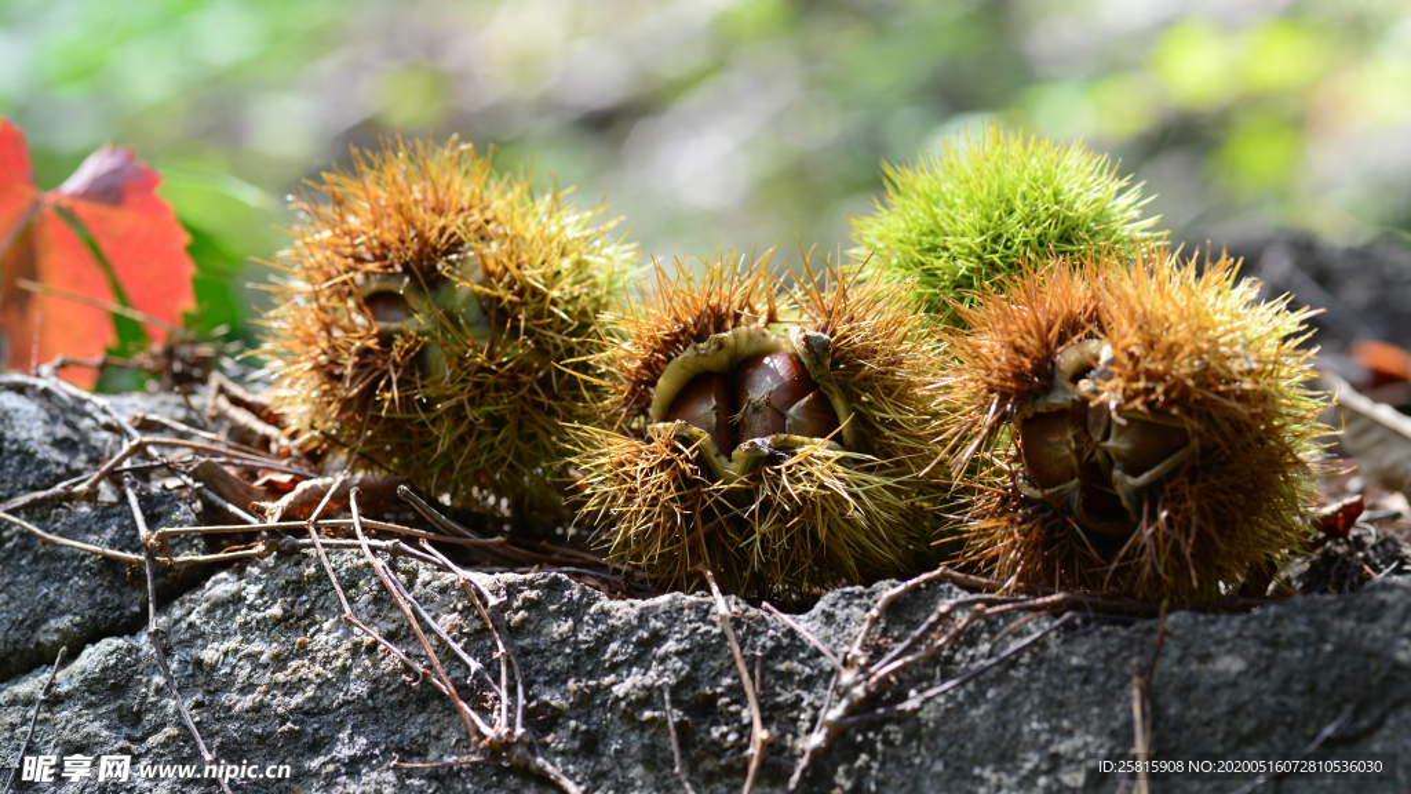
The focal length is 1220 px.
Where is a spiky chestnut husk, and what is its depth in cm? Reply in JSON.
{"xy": [773, 445], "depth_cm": 25.7}
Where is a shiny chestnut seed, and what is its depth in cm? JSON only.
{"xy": [1142, 444], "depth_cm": 22.2}
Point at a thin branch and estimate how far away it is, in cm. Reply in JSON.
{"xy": [416, 629], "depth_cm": 25.4}
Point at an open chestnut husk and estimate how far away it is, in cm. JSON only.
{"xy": [1133, 428], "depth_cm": 22.2}
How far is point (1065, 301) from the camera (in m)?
0.234
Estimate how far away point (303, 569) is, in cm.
27.7
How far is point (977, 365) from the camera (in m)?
0.241
